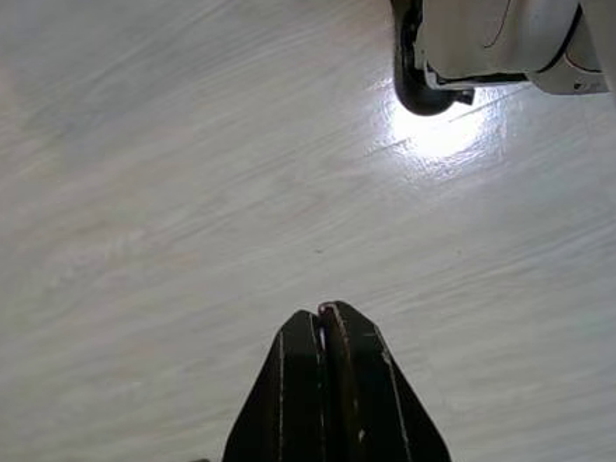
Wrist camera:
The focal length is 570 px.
The distance between the lens and the spot at (73, 53) is 22.6 inches.
The range from the camera to the spot at (380, 83) is 21.9 inches.
Of the spot at (437, 135) and the spot at (234, 290), the one nearer the lens is the spot at (437, 135).
